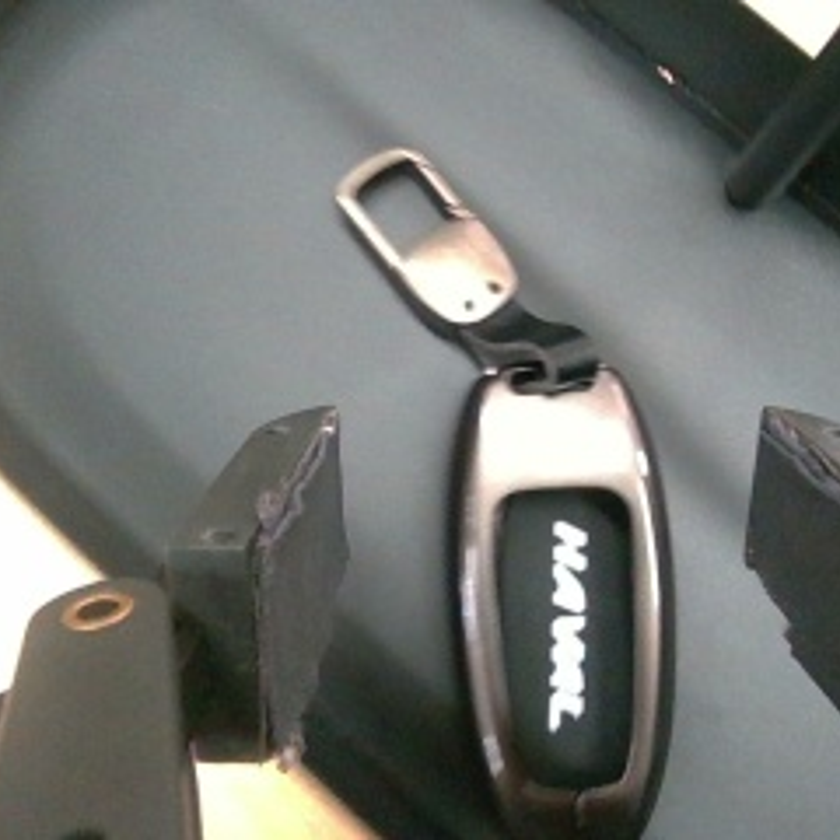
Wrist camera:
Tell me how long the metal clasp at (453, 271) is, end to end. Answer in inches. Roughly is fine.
It comes to about 2 inches.
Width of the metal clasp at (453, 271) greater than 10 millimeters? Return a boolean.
True
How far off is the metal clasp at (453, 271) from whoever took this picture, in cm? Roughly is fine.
It's 16 centimeters away.
